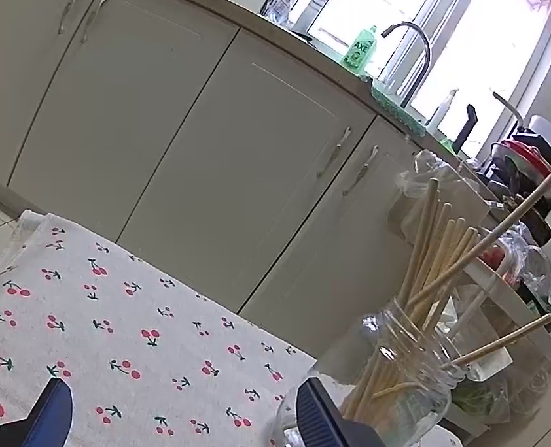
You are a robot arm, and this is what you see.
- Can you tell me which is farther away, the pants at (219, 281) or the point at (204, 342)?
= Not in the image
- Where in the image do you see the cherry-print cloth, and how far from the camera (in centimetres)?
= (133, 379), 20 centimetres
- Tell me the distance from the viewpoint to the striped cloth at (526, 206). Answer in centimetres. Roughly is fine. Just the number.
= Not in frame
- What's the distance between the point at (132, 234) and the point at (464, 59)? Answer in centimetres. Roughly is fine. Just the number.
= 151
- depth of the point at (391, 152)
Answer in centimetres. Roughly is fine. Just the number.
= 94
